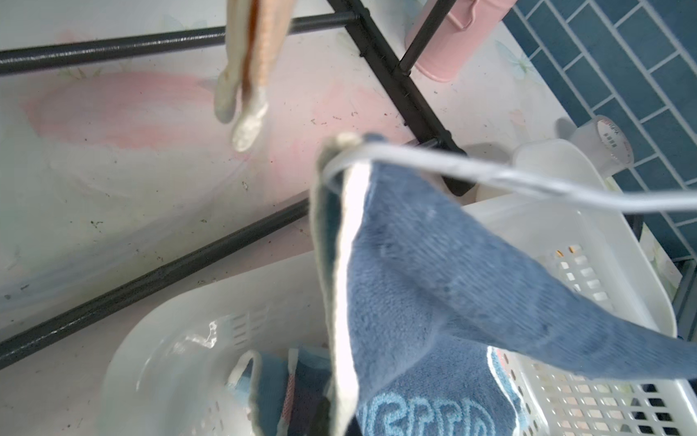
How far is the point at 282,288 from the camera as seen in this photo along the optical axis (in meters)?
0.123

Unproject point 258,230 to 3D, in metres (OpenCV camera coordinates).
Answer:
(-0.074, 0.010, 0.222)

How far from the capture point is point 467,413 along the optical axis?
0.663ft

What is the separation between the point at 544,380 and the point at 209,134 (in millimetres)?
390

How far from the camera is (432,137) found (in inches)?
13.32

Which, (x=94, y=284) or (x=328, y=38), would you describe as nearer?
(x=94, y=284)

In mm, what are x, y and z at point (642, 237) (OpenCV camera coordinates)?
(508, 34, 506)

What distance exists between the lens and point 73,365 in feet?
0.495

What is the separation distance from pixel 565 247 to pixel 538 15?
54.6cm

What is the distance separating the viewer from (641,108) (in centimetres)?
53.4

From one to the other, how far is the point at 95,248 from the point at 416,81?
1.266 ft

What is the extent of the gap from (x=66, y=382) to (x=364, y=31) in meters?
0.415

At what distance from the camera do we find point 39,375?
0.469 feet

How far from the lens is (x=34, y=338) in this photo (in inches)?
5.73

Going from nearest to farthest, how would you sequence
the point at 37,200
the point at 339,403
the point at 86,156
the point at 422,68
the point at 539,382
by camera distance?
the point at 339,403
the point at 37,200
the point at 86,156
the point at 539,382
the point at 422,68

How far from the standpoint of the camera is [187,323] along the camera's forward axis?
0.335ft

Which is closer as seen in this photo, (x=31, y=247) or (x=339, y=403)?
(x=339, y=403)
